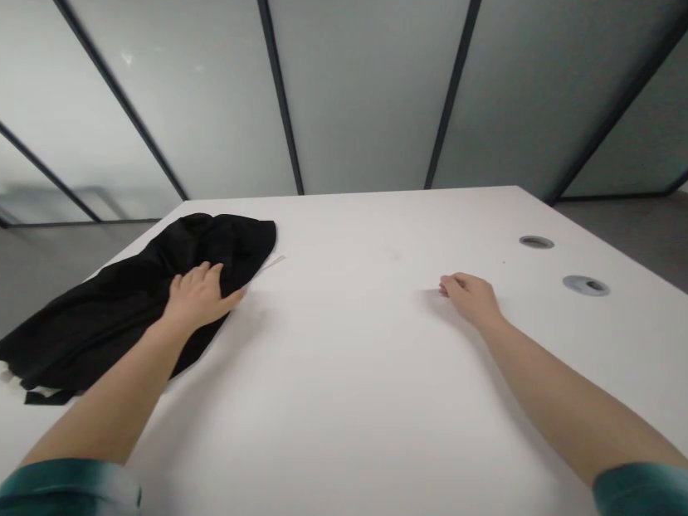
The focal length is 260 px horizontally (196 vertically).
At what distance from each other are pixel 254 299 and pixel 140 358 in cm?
22.5

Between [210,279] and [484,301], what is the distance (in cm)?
43.4

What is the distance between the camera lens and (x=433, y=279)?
56.2 cm

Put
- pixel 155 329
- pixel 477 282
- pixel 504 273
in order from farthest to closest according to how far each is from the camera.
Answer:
pixel 504 273 > pixel 477 282 > pixel 155 329

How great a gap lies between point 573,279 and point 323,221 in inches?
24.11

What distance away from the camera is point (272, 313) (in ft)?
1.50

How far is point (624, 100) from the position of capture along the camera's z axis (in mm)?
1722

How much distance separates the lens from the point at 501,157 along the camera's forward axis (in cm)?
199.4

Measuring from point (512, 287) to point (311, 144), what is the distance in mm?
1842

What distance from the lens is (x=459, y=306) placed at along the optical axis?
431 millimetres

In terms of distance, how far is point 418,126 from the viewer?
1.78 meters

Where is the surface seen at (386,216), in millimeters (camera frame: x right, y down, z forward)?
(129, -167, 814)

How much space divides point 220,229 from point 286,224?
203 mm

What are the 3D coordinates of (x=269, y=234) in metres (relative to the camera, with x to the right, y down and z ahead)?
(-0.206, -0.084, 0.699)

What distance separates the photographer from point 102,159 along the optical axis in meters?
1.91

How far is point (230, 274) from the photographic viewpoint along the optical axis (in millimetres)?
540

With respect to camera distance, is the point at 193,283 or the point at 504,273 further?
the point at 504,273

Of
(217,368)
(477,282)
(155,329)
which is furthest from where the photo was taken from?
(477,282)

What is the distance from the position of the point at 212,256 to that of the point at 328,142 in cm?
170.3

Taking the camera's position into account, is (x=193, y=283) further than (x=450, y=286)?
No

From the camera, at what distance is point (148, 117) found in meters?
1.68

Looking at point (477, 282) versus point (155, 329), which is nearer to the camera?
point (155, 329)

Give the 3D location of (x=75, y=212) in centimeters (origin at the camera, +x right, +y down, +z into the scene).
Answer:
(-278.4, -62.5, 247.3)
